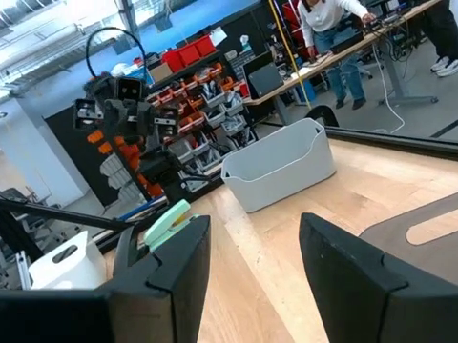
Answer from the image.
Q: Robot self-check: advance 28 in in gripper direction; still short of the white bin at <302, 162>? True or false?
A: false
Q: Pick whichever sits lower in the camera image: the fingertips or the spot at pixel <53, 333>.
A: the spot at pixel <53, 333>
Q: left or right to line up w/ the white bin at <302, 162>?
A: right
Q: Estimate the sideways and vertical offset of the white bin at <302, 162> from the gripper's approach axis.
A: 4.6 in to the right, 4.2 in down
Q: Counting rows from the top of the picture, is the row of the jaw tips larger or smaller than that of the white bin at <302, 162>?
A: larger
